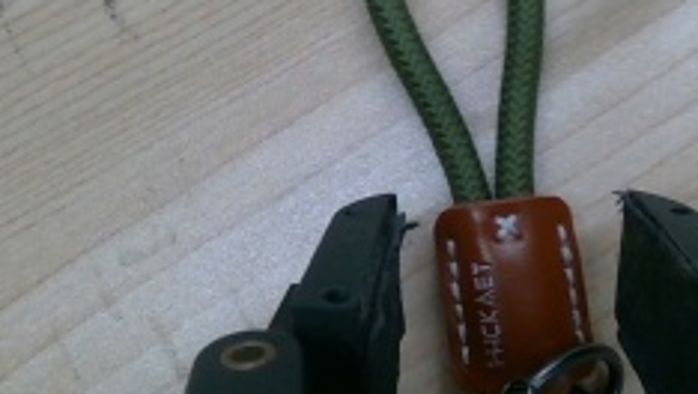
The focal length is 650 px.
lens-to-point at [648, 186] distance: 11.6 cm
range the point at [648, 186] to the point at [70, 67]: 11.7 cm
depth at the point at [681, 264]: 7.2 cm
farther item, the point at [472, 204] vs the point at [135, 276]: the point at [135, 276]
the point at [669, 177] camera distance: 11.5 cm
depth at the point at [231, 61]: 13.3 cm
